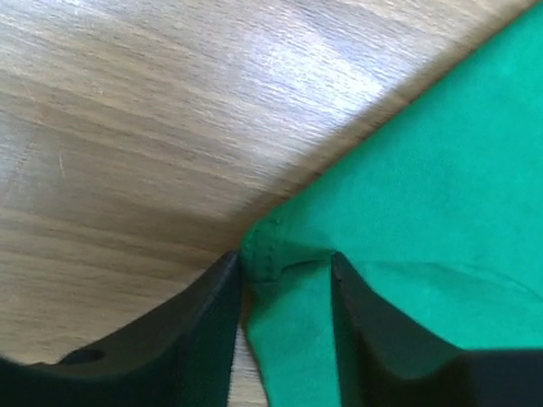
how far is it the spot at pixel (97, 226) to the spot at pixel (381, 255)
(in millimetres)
90 mm

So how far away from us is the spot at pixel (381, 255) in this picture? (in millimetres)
167 mm

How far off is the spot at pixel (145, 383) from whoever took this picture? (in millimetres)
62 mm

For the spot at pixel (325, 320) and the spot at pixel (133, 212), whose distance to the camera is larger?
the spot at pixel (325, 320)

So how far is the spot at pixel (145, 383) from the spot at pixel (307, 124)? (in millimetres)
106 mm

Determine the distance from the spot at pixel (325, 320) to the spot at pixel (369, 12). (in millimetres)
101 mm

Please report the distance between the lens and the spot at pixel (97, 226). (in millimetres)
142 mm

